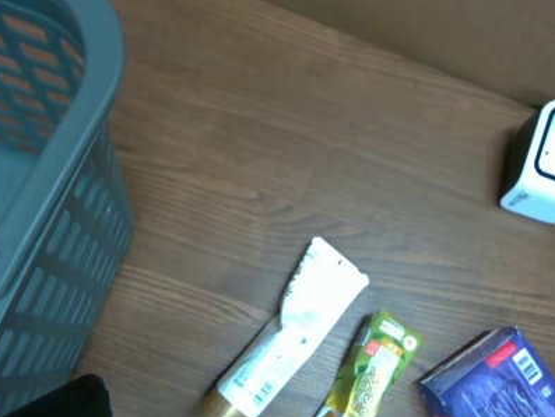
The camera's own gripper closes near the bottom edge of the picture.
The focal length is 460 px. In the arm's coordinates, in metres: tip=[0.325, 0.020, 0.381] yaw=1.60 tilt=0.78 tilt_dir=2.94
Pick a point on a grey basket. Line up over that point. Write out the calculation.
Grey basket: pixel (13, 223)
Where the gripper would land: (254, 382)
Gap right in the image ≈ -0.120 m
Gap up in the image ≈ 0.068 m
Image right, in the arm's axes = (cos(yaw), sin(yaw)) = (cos(1.60), sin(1.60)) = (-0.029, 1.000)
Image up, in the arm's axes = (-sin(yaw), cos(yaw)) = (-1.000, -0.029)
Move = gap right * image right + gap up * image up = -0.120 * (-0.029, 1.000) + 0.068 * (-1.000, -0.029) = (-0.065, -0.122) m
Target = tip + move = (0.325, 0.020) + (-0.065, -0.122) = (0.260, -0.102) m
Length of the move = sqrt((-0.065)^2 + (-0.122)^2) = 0.138 m
Lined up before the move (within 0.02 m)? 0.138 >= 0.02, so no
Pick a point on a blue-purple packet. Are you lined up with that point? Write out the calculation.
Blue-purple packet: pixel (503, 414)
Where the gripper would land: (254, 382)
Gap right in the image ≈ 0.240 m
Gap up in the image ≈ -0.028 m
Image right, in the arm's axes = (cos(yaw), sin(yaw)) = (cos(1.60), sin(1.60)) = (-0.029, 1.000)
Image up, in the arm's axes = (-sin(yaw), cos(yaw)) = (-1.000, -0.029)
Move = gap right * image right + gap up * image up = 0.240 * (-0.029, 1.000) + (-0.028) * (-1.000, -0.029) = (0.021, 0.241) m
Target = tip + move = (0.325, 0.020) + (0.021, 0.241) = (0.346, 0.261) m
Length of the move = sqrt(0.021^2 + 0.241^2) = 0.242 m
Lined up (within 0.02 m)? 0.242 >= 0.02, so no
